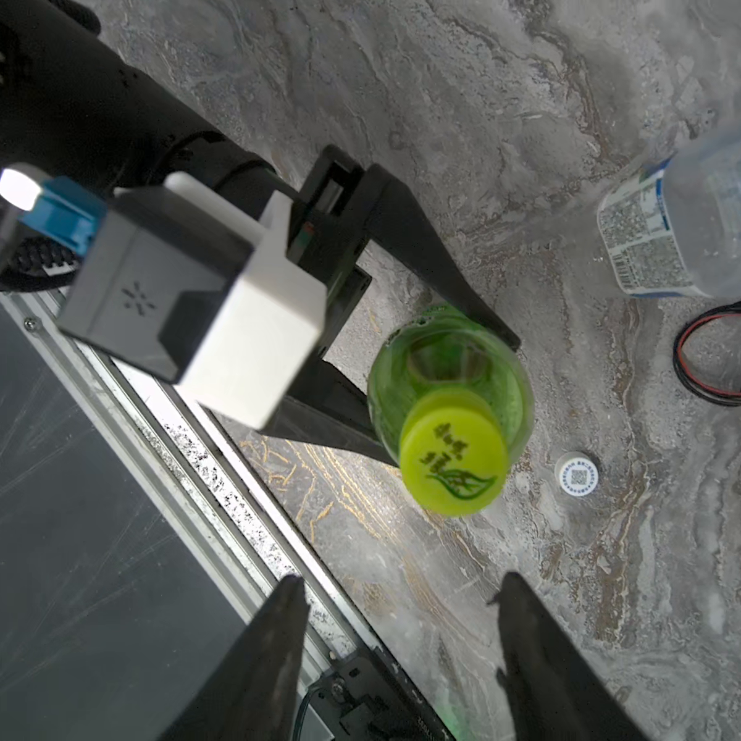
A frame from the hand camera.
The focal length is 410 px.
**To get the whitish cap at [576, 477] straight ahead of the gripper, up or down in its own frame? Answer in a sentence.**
You'd move down.

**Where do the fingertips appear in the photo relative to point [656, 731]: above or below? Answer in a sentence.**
The fingertips appear above point [656, 731] in the photo.

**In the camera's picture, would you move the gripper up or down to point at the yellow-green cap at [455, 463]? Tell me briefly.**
Up, in the image.

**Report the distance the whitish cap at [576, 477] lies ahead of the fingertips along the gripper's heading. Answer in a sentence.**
It's 0.189m.

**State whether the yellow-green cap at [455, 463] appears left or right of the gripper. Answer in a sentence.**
The answer is right.

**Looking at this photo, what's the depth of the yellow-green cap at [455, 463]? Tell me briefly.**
Roughly 0.113m from the viewpoint.

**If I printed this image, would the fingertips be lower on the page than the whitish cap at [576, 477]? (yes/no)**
Yes.

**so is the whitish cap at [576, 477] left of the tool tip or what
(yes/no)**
No.

